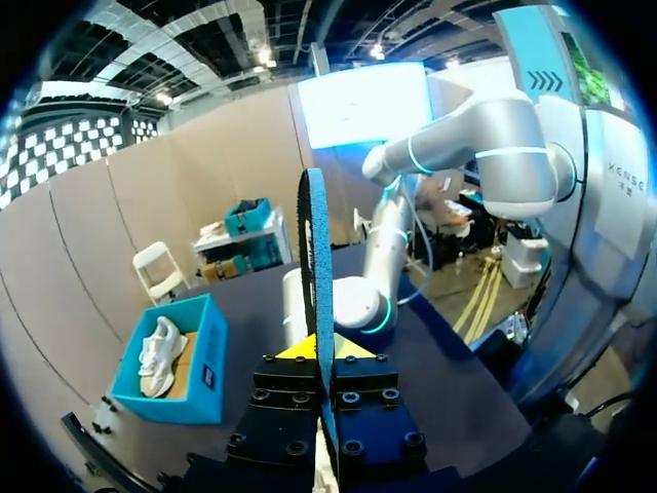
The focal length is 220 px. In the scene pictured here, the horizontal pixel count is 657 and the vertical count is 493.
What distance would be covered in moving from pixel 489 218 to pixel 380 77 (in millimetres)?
1793

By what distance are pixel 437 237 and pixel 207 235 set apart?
6.945ft

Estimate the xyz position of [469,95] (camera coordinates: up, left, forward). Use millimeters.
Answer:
(1926, -1757, 1702)

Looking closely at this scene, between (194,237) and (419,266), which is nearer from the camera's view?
(419,266)

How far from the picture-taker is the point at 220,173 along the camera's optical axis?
6.540ft

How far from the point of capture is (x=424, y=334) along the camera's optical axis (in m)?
0.518

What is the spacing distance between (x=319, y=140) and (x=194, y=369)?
5.983ft

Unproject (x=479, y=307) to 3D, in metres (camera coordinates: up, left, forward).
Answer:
(-0.448, -1.224, 1.383)

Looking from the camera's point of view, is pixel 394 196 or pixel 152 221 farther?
pixel 152 221

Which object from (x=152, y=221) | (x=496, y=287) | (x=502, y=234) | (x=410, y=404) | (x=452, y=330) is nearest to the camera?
(x=410, y=404)

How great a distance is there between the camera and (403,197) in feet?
1.752

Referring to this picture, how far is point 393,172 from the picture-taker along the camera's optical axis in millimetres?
501

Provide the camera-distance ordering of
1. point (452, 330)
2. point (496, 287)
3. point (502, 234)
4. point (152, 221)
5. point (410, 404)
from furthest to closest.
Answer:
point (502, 234) → point (152, 221) → point (496, 287) → point (452, 330) → point (410, 404)

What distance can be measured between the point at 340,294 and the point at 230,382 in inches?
15.58

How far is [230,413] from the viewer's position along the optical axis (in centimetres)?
38.1

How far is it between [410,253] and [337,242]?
0.803 metres

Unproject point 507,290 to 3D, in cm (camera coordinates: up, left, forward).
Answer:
(-34.8, -163.1, 143.5)

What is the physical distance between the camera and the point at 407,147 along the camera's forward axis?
39.3 centimetres

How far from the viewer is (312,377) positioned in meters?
0.075

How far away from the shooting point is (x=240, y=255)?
67.19 inches

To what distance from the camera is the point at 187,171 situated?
6.333ft

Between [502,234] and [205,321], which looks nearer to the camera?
[205,321]

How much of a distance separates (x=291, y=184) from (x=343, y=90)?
1.079 m
